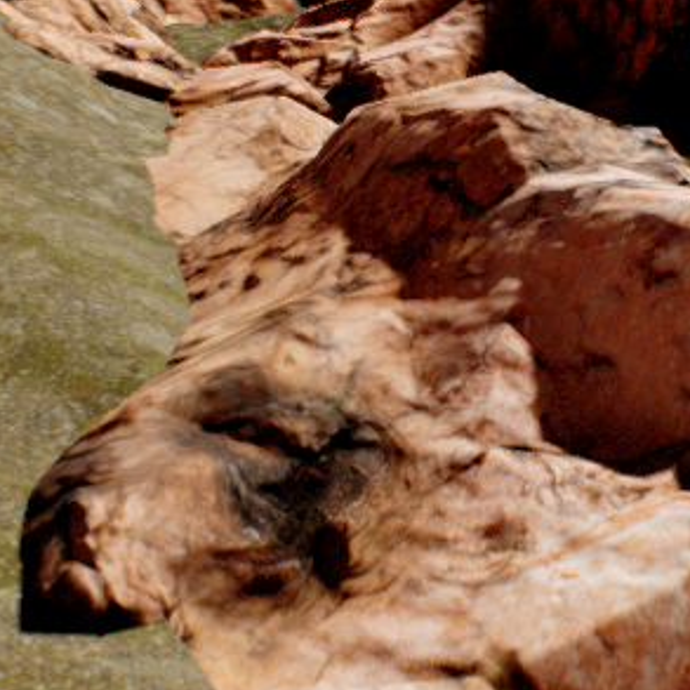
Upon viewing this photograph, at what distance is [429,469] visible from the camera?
9.44 m

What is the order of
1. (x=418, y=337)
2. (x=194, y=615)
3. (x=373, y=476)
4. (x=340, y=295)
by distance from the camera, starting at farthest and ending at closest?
(x=340, y=295) > (x=418, y=337) > (x=373, y=476) > (x=194, y=615)

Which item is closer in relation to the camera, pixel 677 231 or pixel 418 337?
pixel 677 231

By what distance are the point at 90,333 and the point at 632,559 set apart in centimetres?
798

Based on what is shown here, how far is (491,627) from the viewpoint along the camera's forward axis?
778 cm

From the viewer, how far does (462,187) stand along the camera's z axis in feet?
40.2

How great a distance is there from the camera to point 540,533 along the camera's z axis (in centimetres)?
846

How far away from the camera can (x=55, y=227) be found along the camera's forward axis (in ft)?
46.9

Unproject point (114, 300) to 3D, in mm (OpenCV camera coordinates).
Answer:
(-3522, -827, 12668)

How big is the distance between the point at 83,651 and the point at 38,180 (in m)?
10.9

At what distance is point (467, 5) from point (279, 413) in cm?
2520

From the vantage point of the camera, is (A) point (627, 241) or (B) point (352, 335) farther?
(B) point (352, 335)

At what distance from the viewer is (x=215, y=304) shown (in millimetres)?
13833

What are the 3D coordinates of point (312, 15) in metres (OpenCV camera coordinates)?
(-1.69, -16.16, 35.26)

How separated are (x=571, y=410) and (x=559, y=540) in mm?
1877

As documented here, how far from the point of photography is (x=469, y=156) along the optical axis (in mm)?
12405

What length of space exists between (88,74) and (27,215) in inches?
505

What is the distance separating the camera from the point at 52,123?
735 inches

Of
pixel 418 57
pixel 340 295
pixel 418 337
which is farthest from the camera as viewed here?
pixel 418 57

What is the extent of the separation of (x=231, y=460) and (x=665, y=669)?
511 centimetres

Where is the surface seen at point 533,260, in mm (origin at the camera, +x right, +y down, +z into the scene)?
(2755, -1236, 10698)

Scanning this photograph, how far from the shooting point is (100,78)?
25193mm

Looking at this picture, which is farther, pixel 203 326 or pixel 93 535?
pixel 203 326
